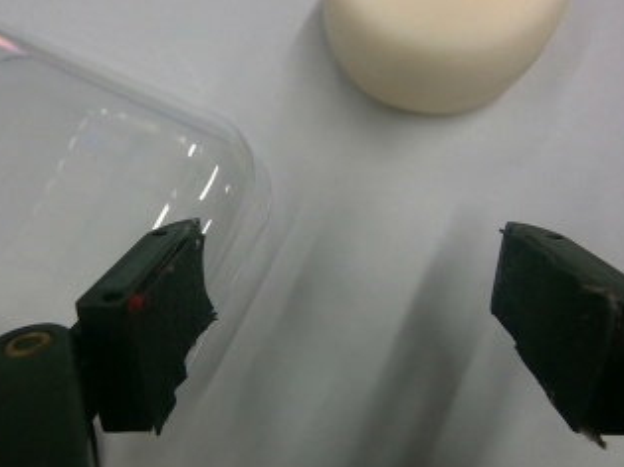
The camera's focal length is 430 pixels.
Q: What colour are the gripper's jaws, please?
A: Black, or very dark.
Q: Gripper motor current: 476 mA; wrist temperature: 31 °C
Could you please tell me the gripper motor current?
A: The gripper motor current is 476 mA.
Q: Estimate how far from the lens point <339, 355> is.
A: approximately 12.8 centimeters
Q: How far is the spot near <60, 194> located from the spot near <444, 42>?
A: approximately 13.5 centimeters
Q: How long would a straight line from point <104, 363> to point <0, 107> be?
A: approximately 14.8 centimeters
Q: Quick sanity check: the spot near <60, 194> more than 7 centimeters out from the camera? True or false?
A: true
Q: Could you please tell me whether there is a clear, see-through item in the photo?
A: Yes, there is a clear, see-through item on the left side.
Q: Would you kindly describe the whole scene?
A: Two dark gripper jaws with ragged edges reach in from the left and right over a pale, smooth surface. A clear plastic container or cover with rounded corners lies on the left, and a smooth, rounded cream-coloured object sits at the top, partly out of view.
